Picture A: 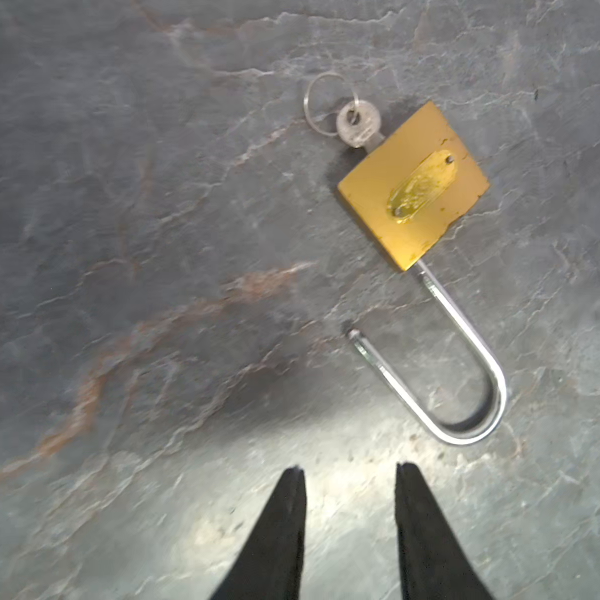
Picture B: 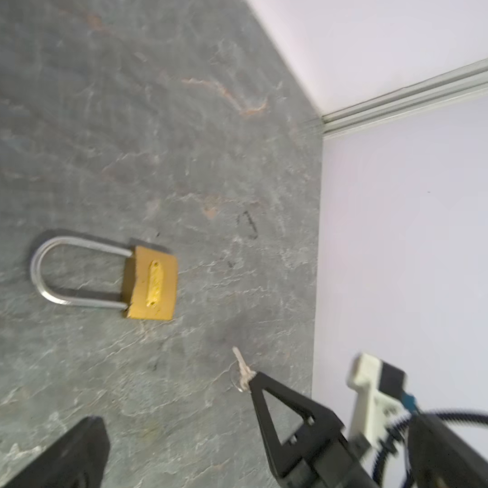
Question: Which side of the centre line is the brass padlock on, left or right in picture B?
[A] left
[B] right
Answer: A

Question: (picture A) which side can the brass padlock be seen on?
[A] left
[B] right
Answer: B

